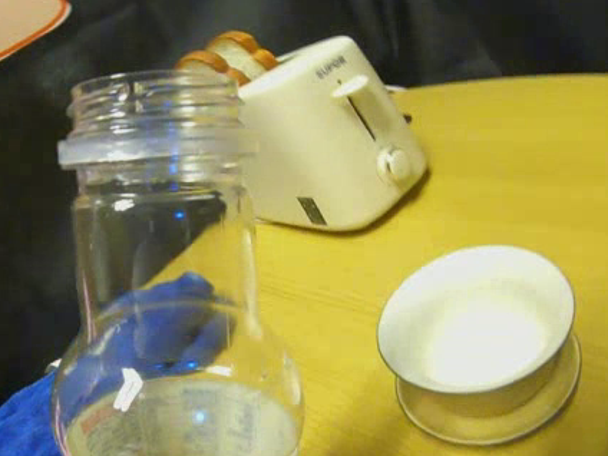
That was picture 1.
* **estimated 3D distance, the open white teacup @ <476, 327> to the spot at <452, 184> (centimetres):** 23.6
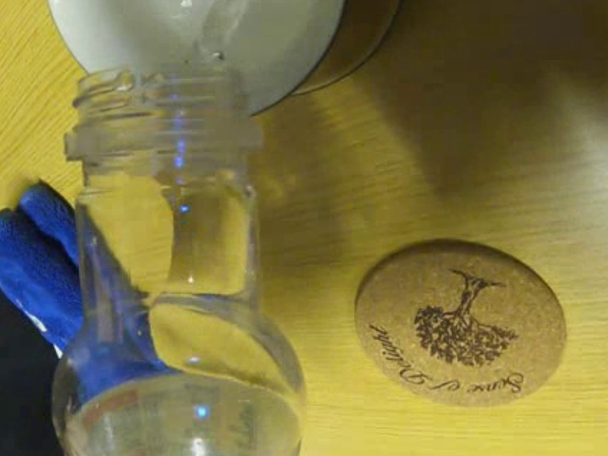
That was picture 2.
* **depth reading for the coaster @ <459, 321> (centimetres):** 18.4
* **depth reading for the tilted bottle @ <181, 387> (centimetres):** 8.2
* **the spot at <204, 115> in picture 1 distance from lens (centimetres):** 8.2
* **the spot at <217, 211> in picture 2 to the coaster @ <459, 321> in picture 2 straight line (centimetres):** 13.6
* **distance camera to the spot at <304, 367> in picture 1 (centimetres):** 27.2
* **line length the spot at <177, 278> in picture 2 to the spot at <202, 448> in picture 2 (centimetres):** 3.9
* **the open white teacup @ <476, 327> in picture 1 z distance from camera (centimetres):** 19.7
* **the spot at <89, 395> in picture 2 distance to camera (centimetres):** 8.0
